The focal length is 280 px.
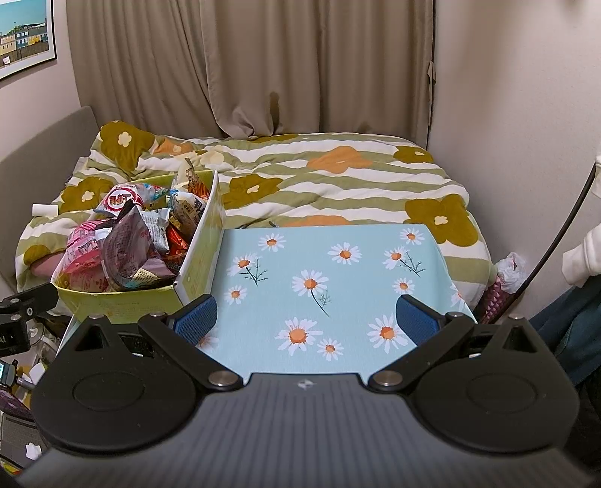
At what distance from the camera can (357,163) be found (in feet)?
3.774

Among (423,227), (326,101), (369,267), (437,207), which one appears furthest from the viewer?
(326,101)

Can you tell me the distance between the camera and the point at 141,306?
1.009ft

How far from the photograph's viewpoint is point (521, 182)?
762 mm

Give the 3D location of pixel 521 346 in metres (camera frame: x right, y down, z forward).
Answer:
(0.071, 0.037, 0.064)

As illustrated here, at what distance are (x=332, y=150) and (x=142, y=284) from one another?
1078 mm

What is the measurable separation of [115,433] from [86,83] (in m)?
1.996

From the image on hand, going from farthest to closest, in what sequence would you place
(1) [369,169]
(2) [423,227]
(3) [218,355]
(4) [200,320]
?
1. (1) [369,169]
2. (2) [423,227]
3. (3) [218,355]
4. (4) [200,320]

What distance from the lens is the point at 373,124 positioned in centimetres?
149.6

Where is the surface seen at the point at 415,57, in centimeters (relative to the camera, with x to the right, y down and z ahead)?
(61.9, -96.6, 123.7)

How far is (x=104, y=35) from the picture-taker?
3.309 feet

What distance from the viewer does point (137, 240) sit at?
11.45 inches

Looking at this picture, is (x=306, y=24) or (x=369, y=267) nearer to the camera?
(x=369, y=267)

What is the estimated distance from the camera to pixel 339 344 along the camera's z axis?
37.0 centimetres

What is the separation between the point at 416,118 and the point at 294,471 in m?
1.714

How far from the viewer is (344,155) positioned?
1.190m

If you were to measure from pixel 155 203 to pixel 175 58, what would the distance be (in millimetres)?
1254

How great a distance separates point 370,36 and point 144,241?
1.455m

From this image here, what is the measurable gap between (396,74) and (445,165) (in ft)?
1.864

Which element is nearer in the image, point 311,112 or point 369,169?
point 369,169

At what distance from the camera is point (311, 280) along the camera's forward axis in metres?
0.468

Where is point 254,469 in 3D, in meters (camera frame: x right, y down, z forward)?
(-0.008, 0.039, 0.033)

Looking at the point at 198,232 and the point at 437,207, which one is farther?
the point at 437,207
